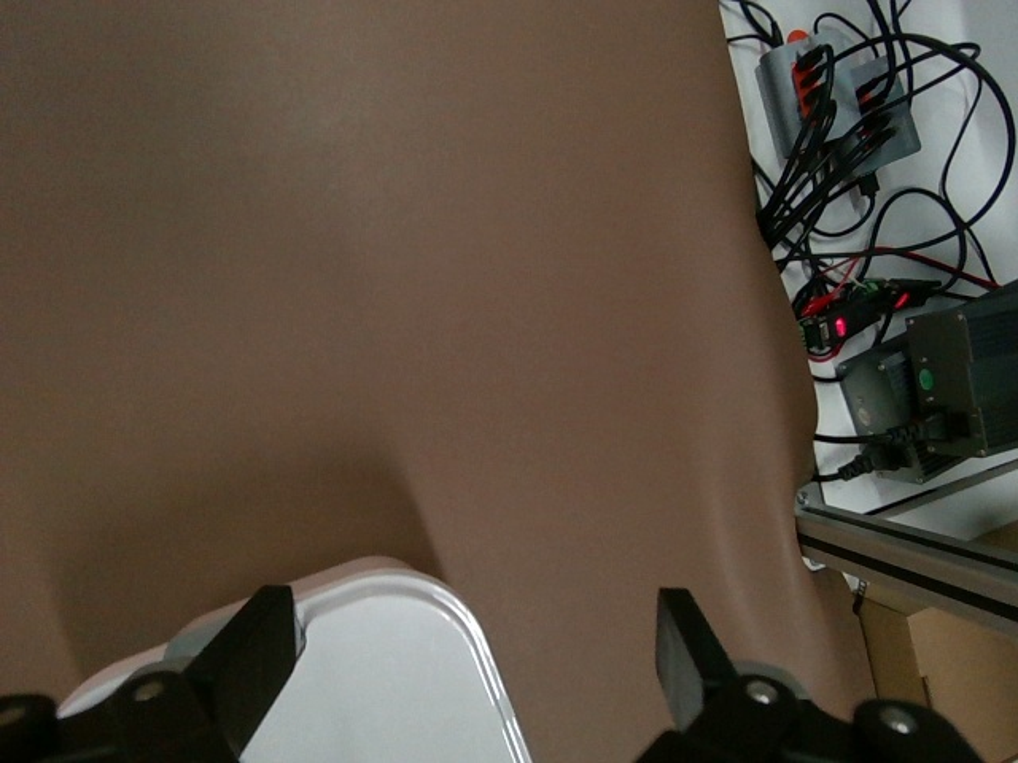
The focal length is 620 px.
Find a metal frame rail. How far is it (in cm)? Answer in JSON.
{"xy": [907, 549], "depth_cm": 43.8}
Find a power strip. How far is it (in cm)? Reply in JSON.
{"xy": [840, 88], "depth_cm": 54.2}
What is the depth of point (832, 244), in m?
0.584
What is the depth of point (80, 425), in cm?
42.6
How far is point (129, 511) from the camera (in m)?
0.433
